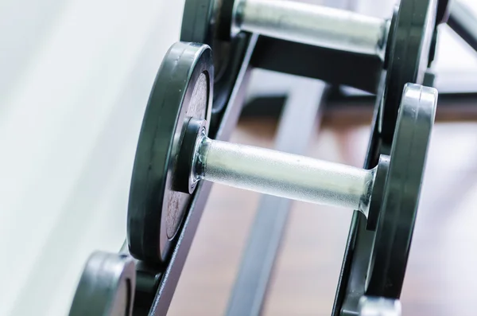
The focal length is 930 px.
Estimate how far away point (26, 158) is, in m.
0.723
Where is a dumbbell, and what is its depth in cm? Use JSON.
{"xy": [254, 166], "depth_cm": 69.0}
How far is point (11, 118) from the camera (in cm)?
69.0
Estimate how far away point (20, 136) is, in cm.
70.7
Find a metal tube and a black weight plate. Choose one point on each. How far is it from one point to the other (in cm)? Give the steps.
Metal tube: pixel (284, 174), depth ≈ 68.6 cm
Black weight plate: pixel (162, 149), depth ≈ 64.2 cm
Gap across the image ≈ 8.8 cm
Depth gap = 68.6 - 64.2 = 4.4 cm
Total distance = √(gap across the image² + depth gap²) = √(8.8² + 4.4²) = 9.8 cm
